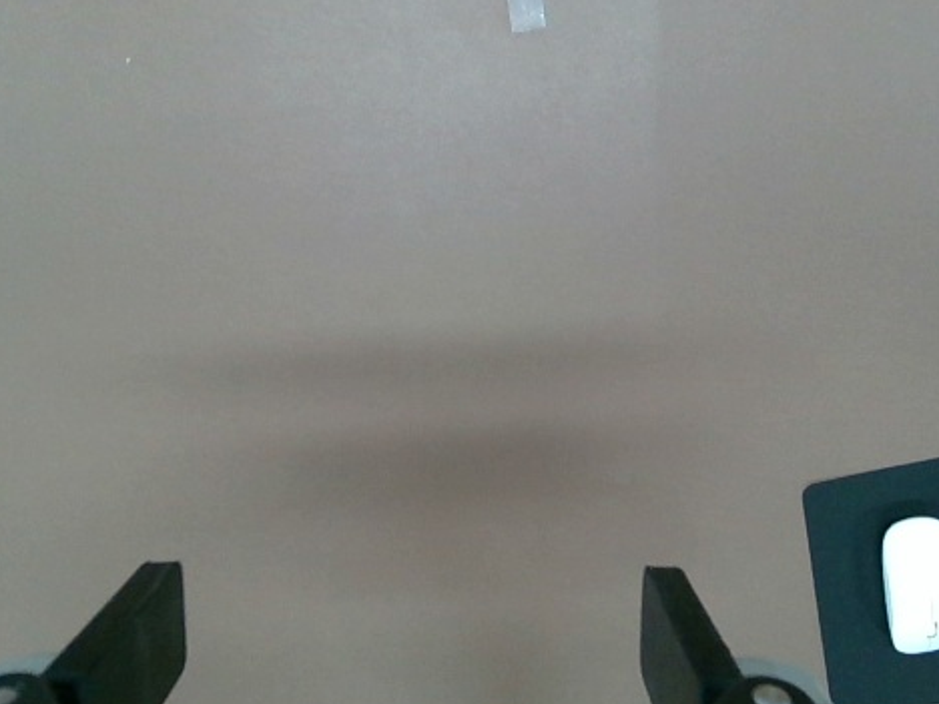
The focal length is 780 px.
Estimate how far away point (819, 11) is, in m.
0.537
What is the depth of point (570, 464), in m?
0.585
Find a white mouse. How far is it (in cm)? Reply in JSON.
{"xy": [923, 570], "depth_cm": 57.7}
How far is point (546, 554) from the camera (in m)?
0.595
